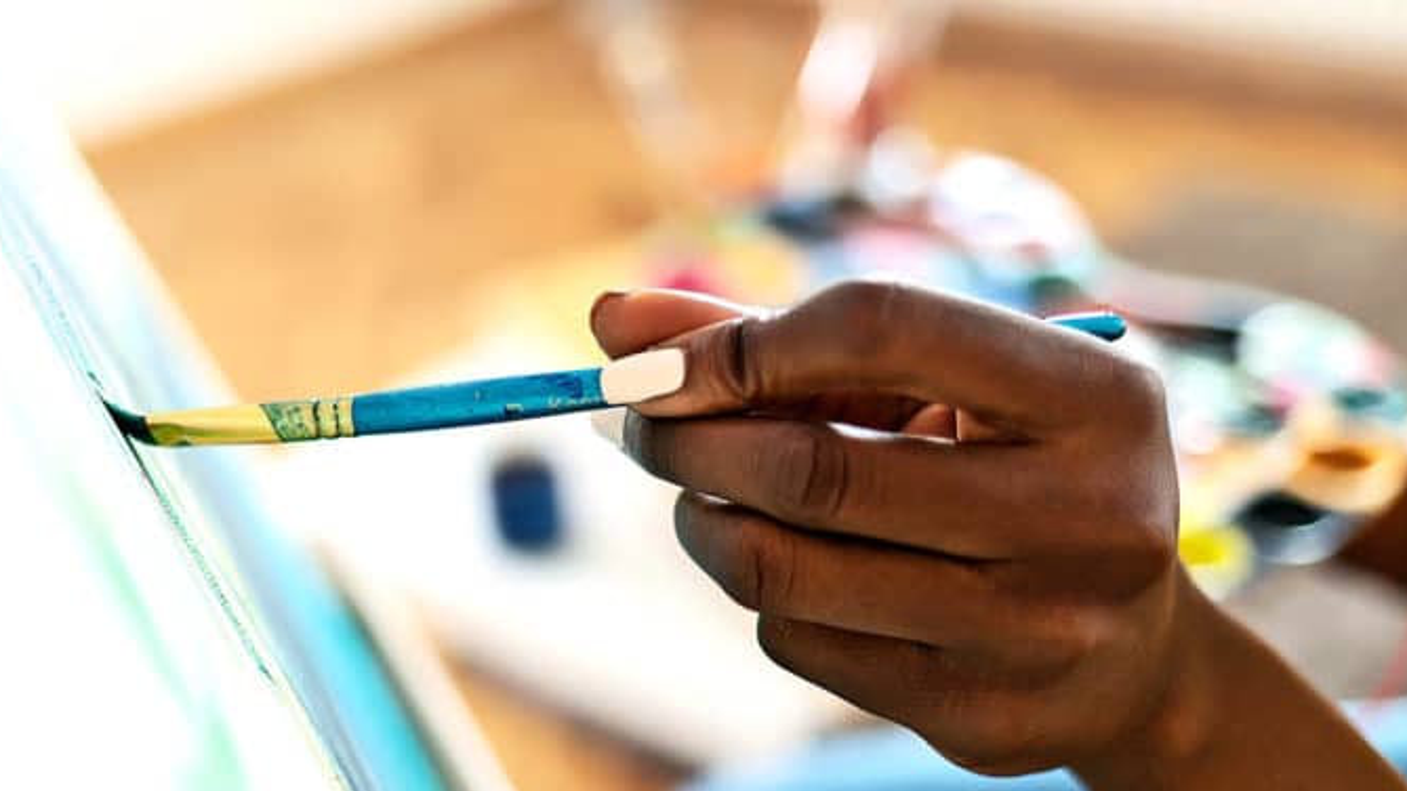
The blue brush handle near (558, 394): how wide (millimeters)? 7 millimeters
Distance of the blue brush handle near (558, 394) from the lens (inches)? 18.1 inches
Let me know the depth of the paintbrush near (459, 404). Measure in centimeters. 45.7 centimeters
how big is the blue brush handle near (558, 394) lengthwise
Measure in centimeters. 14.1 centimeters
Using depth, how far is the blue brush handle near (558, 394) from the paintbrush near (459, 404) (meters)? 0.018 meters
